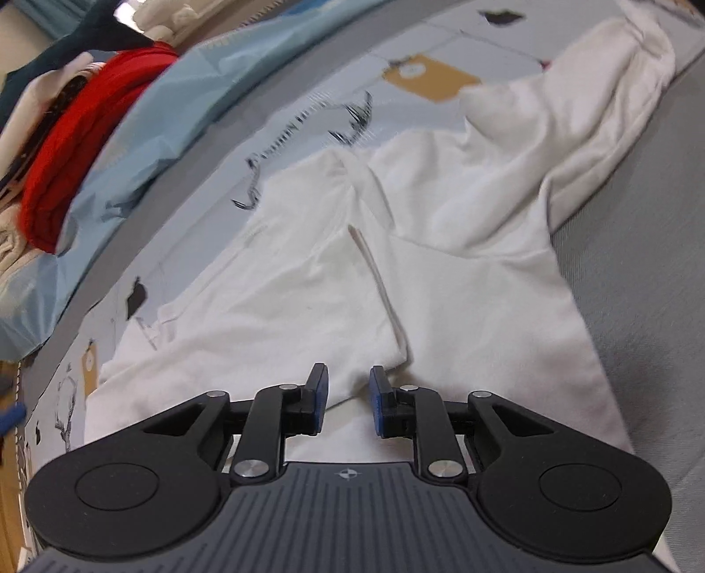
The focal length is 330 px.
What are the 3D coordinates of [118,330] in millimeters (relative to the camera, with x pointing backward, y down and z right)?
(-384, 49, -328)

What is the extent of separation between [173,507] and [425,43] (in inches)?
17.66

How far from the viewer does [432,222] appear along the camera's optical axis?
0.706 ft

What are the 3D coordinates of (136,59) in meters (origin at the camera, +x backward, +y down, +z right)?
(-0.473, -0.526, -0.473)

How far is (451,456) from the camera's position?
6.1 centimetres

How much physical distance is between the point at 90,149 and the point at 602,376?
83.1 centimetres

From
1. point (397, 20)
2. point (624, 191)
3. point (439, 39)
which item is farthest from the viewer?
point (397, 20)

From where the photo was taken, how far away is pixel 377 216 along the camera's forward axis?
0.233 metres

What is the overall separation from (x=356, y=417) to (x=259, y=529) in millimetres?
151

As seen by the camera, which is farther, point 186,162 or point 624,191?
point 186,162

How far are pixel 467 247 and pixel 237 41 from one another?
565 millimetres

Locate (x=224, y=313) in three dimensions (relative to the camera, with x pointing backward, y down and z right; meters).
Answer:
(-0.273, 0.015, -0.109)

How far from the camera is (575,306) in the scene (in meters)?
0.150

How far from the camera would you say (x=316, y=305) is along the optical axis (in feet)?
0.769

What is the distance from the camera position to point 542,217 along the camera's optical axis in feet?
0.524

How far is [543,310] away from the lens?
15.7 cm

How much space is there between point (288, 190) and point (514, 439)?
28.6 centimetres

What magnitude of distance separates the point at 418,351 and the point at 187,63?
1.983ft

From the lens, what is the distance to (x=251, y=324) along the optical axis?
25.6 cm

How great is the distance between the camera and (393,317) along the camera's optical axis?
0.202 metres

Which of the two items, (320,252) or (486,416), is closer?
(486,416)

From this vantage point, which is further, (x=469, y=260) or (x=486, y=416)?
(x=469, y=260)

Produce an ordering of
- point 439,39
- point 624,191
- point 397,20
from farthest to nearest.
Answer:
point 397,20
point 439,39
point 624,191
